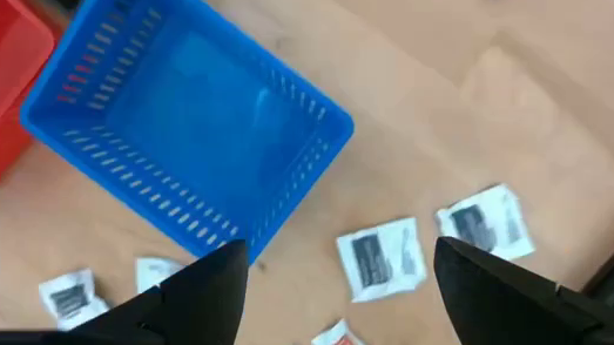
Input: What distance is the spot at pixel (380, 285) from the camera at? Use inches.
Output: 10.4 inches from the camera.
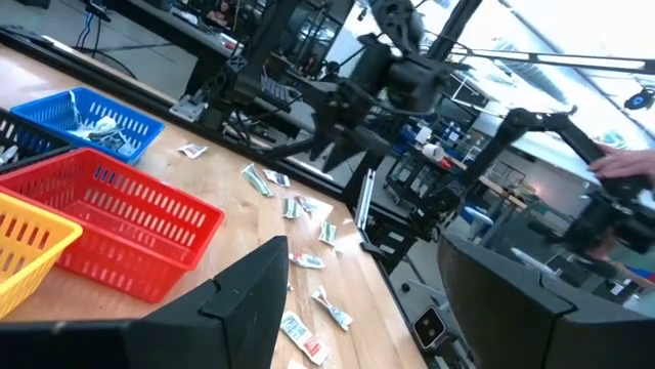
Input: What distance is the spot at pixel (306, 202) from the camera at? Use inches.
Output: 27.1 inches from the camera.
